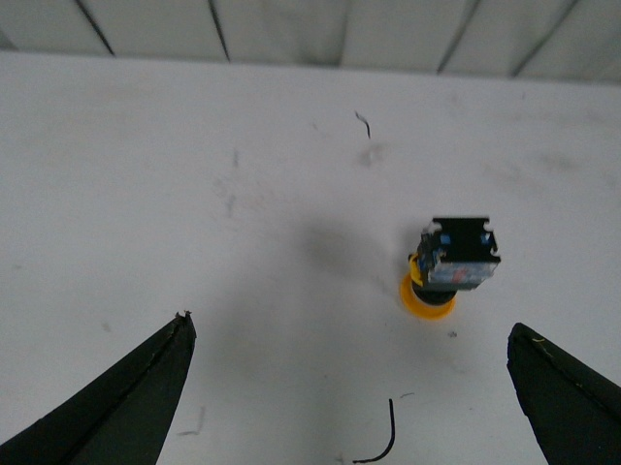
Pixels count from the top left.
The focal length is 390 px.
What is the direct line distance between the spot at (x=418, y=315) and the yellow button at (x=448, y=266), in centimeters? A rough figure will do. Around 8 centimeters.
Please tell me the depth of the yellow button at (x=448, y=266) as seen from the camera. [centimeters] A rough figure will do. Its depth is about 22 centimeters.
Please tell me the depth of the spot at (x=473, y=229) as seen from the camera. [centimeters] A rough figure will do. The camera is 23 centimeters from the spot at (x=473, y=229).
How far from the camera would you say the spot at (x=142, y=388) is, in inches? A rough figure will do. Roughly 3 inches.
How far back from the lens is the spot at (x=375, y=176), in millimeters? Roughly 385 millimeters.
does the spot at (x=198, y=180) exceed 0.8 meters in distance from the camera no
